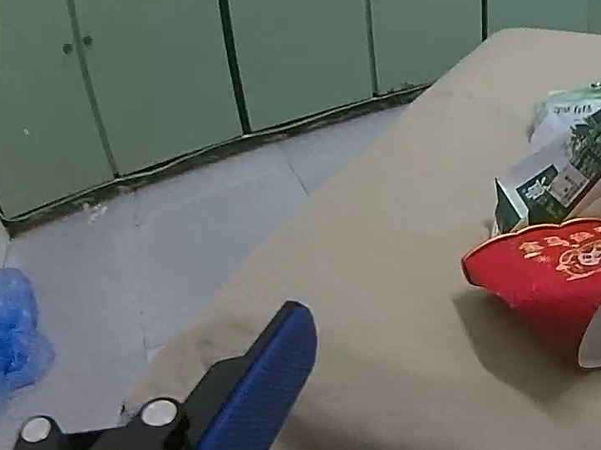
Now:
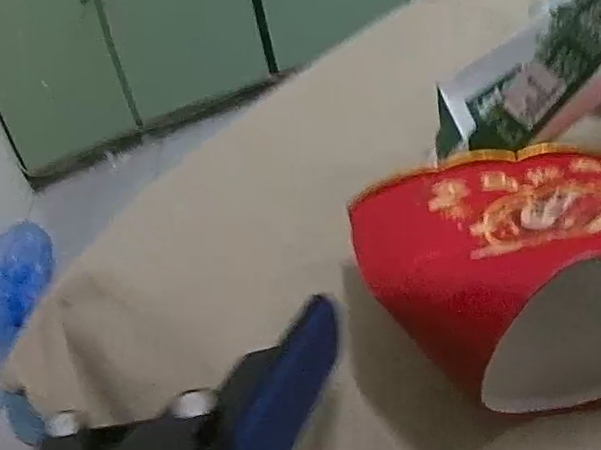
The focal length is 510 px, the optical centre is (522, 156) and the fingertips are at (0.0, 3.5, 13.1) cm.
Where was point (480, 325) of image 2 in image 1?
[576, 318]
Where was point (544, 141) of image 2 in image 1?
[575, 214]
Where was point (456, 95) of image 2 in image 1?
[510, 184]
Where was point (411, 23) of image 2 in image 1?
[437, 116]
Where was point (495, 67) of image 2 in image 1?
[535, 166]
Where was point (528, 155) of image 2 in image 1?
[567, 223]
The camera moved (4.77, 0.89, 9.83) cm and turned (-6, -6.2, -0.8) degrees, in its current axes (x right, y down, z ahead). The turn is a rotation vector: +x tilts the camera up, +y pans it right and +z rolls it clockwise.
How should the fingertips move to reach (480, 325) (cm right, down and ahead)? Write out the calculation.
Match in image 1: (576, 318)
Lens distortion: small
Corrected for the turn = (576, 318) rotated by (6, 6.2, 0.8) degrees = (629, 264)
Parallax in x = 629 - 480 = 149 px
Pixels from centre = 629 - 522 = 107 px
Depth = (focal length × move right - pixels from centre × move ahead) / parallax = (510 × 4.77 - 107 × 9.83) / 149 = (2432.7 - 1051.81) / 149 = 1380.89 / 149 = 9.3 cm
Right of the camera = (x - centre x) × depth / focal length = (480 - 522) × 9.3 / 510 = -0.8 cm
Down from the camera = (y - centre y) × depth / focal length = (325 - 156) × 9.3 / 510 = 3.1 cm
Offset = (right, down, depth) - fingertips = (-0.8, 3.1, 9.3) - (0.0, 3.5, 13.1) = (-0.8, -0.4, -3.8) cm
If I closed now, would that point be between the fingertips? maybe
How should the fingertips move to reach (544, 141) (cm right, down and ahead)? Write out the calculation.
Match in image 1: (575, 214)
Lens distortion: small
Corrected for the turn = (575, 214) rotated by (6, 6.2, 0.8) degrees = (631, 162)
Parallax in x = 631 - 544 = 87 px
Pixels from centre = 631 - 522 = 109 px
Depth = (focal length × move right - pixels from centre × move ahead) / parallax = (510 × 4.77 - 109 × 9.83) / 87 = (2432.7 - 1071.47) / 87 = 1361.23 / 87 = 15.6 cm
Right of the camera = (x - centre x) × depth / focal length = (544 - 522) × 15.6 / 510 = 0.7 cm
Down from the camera = (y - centre y) × depth / focal length = (141 - 156) × 15.6 / 510 = -0.5 cm
Offset = (right, down, depth) - fingertips = (0.7, -0.5, 15.6) - (0.0, 3.5, 13.1) = (0.7, -4.0, 2.5) cm
If I closed now, would that point be between the fingertips? no
